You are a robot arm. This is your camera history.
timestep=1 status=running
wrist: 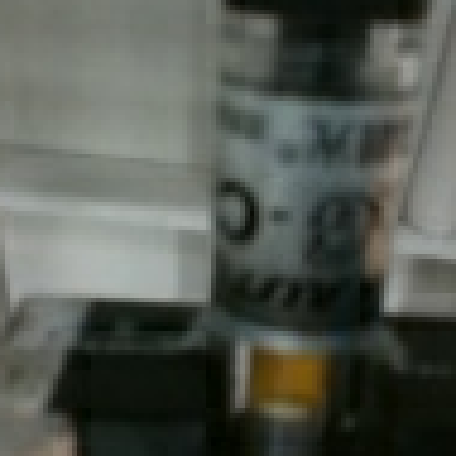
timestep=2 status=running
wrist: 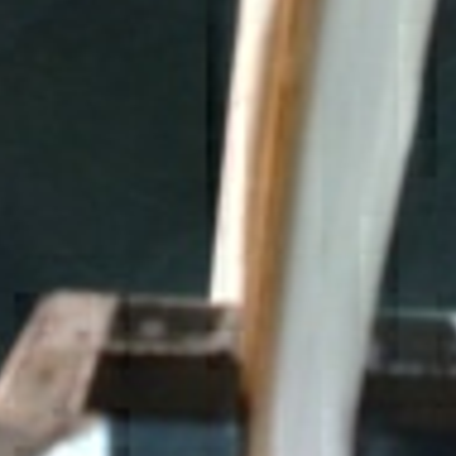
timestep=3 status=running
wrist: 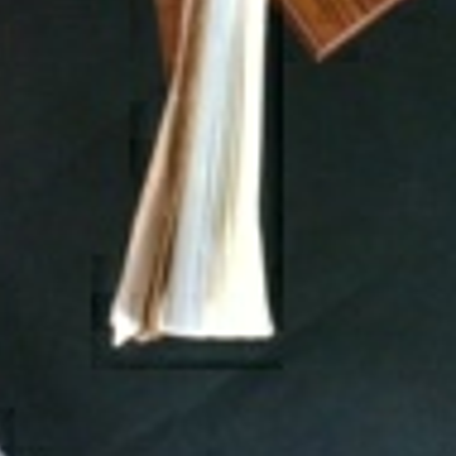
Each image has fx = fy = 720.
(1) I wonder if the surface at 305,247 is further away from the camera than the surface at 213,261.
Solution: yes
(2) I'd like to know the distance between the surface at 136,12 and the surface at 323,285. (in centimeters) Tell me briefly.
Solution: roughly 25.3 cm
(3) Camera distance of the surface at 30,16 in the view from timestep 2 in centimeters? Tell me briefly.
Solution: Depth: 49.1 cm.
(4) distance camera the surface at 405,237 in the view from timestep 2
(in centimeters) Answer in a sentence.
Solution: I'd estimate 47.5 cm.
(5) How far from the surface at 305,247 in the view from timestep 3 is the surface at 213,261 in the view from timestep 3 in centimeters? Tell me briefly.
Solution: About 43.7 cm, straight-line.
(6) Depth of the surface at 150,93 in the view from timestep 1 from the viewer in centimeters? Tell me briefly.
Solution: Looks like 14.3 cm.
